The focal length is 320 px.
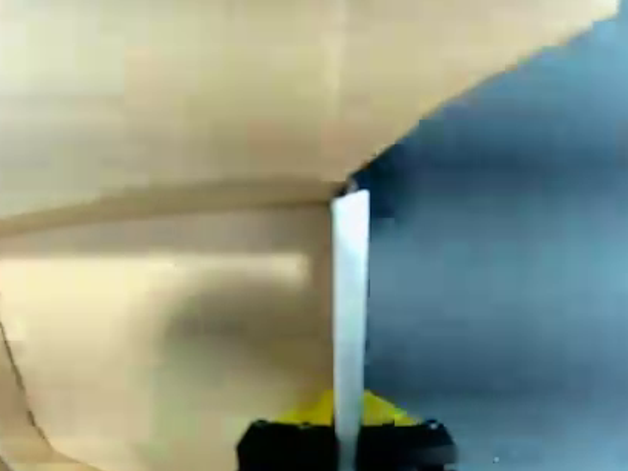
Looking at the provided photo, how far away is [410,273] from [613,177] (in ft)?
0.33

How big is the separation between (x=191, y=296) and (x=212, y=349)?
0.02 meters

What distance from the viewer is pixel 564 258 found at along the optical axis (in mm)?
95

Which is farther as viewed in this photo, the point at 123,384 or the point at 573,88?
the point at 123,384

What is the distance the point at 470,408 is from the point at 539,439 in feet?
0.19

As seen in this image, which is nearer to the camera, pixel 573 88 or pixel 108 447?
pixel 573 88

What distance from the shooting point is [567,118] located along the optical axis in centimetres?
8.8

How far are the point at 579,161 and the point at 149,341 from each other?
0.18 metres

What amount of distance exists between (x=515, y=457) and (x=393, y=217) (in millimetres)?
139

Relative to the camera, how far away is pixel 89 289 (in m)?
0.11

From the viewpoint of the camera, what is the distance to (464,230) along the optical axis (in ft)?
0.32

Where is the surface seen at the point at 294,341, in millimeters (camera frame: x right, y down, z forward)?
(-7, 36, 107)

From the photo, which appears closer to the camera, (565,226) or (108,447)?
(565,226)

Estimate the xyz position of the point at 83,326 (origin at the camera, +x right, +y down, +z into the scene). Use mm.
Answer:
(-104, 37, 113)

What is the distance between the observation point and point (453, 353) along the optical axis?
103mm

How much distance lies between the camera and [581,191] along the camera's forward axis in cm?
9.2

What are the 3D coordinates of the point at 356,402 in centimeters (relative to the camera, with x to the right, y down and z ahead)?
(0.9, 3.8, 6.6)

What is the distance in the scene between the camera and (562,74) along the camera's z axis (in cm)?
8.6

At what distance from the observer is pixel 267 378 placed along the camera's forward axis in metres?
0.11

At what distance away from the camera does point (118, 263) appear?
110 millimetres

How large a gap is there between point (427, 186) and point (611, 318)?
0.11 meters
